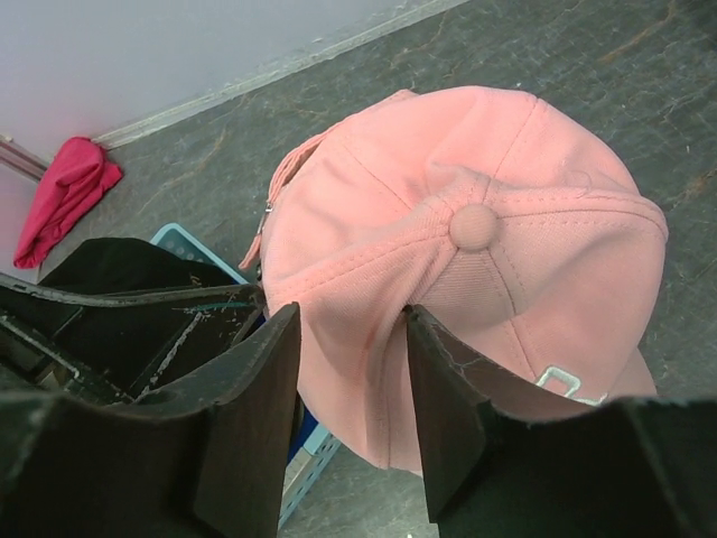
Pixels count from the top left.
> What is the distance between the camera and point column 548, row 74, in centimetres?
Approx. 46.3 cm
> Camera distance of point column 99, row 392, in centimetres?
Approx. 16.1 cm
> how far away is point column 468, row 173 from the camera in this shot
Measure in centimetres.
Approx. 15.9 cm
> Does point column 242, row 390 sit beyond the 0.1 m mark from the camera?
No
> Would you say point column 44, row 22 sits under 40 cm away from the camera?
No
